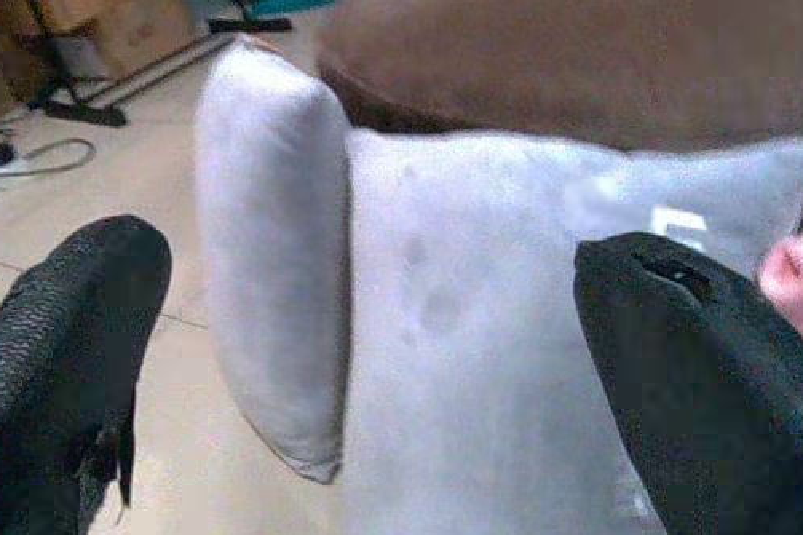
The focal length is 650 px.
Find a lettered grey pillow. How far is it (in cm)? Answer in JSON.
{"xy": [272, 176], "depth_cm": 53.2}
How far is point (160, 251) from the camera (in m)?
0.099
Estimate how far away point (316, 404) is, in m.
0.623
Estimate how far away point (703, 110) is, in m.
0.363
